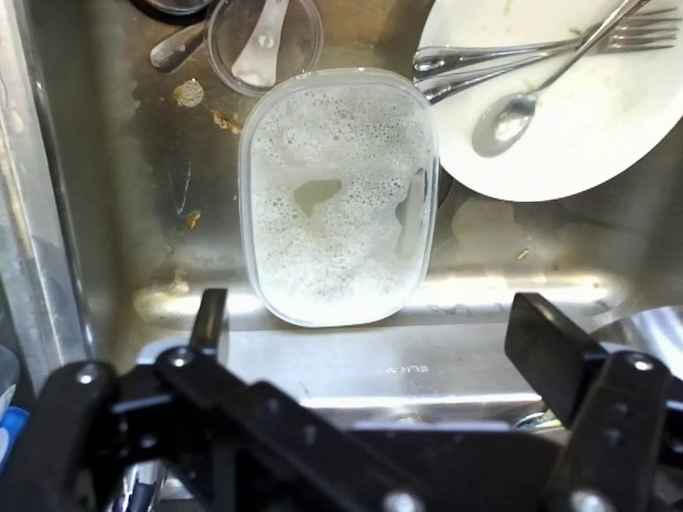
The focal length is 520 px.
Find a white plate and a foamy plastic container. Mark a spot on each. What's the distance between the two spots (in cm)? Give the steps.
White plate: pixel (572, 141), depth ~ 42.7 cm
Foamy plastic container: pixel (342, 235), depth ~ 42.1 cm
Difference across the image ~ 20.4 cm
Depth difference = 42.7 - 42.1 = 0.6 cm
Straight-line distance = sqrt(difference across the image**2 + depth difference**2) = sqrt(20.4**2 + 0.6**2) = 20.4 cm
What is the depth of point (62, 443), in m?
0.09
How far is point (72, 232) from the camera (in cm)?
32.2
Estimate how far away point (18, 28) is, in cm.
25.9
